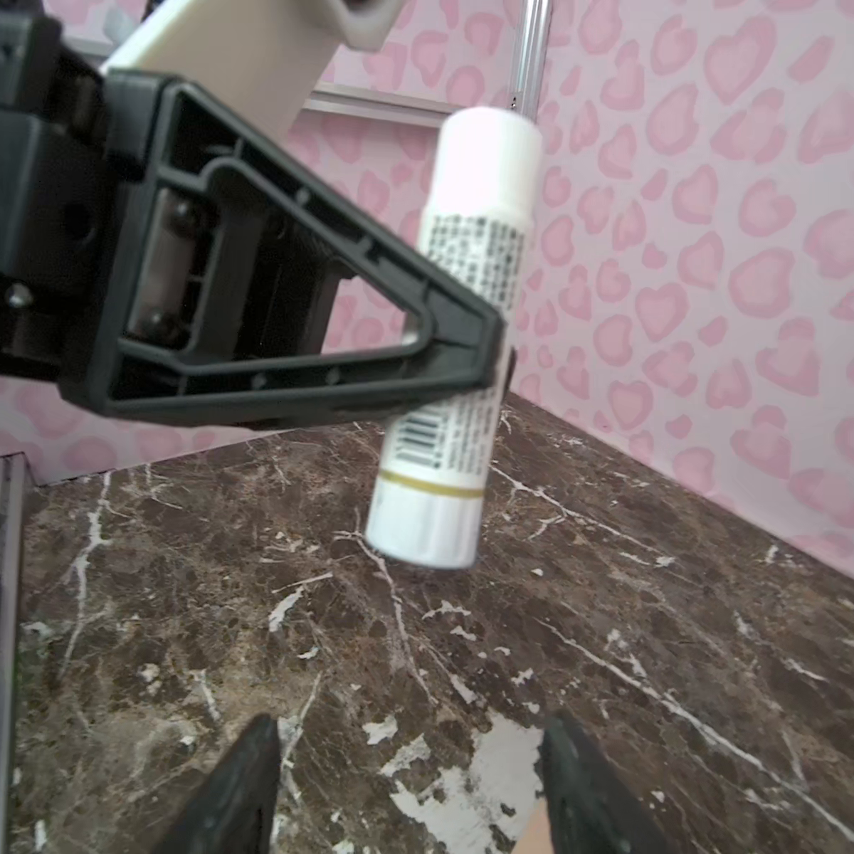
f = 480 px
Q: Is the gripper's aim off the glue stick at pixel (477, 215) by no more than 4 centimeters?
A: no
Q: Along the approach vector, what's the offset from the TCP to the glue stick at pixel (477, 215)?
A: Projected onto the approach axis, the distance from the fingertips to the glue stick at pixel (477, 215) comes to 1.8 inches.
